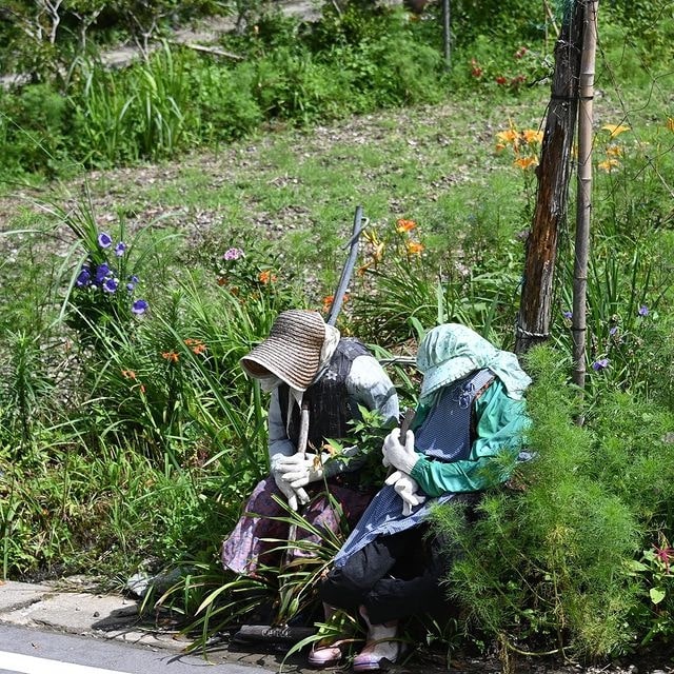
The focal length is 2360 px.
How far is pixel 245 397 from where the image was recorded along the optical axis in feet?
38.4

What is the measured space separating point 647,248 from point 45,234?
407 cm

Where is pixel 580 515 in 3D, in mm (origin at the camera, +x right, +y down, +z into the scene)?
(791, 579, 7648)

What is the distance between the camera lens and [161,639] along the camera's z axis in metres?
9.35

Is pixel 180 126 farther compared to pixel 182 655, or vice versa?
pixel 180 126

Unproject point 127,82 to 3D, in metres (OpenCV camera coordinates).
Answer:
(-1.97, -2.39, 22.19)

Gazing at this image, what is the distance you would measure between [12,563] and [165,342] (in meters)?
1.51

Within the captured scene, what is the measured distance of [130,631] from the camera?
31.4 ft

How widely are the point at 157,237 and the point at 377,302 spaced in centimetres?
270

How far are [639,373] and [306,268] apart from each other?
4.88 metres

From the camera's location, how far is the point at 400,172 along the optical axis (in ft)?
63.7

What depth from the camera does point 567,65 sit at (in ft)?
29.2

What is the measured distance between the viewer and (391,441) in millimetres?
8469

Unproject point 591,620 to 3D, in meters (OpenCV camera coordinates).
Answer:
(0.83, 0.93, 7.73)

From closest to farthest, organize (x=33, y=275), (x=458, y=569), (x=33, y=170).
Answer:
(x=458, y=569) < (x=33, y=275) < (x=33, y=170)

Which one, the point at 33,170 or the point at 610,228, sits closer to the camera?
the point at 610,228

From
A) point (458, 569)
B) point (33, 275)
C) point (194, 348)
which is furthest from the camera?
point (33, 275)

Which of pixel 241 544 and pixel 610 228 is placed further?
pixel 610 228

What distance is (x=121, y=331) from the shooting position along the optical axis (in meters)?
12.3

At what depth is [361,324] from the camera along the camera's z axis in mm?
12773

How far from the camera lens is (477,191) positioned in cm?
1622

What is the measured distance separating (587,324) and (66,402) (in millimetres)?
3193

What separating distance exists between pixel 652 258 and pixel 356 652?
3727 millimetres
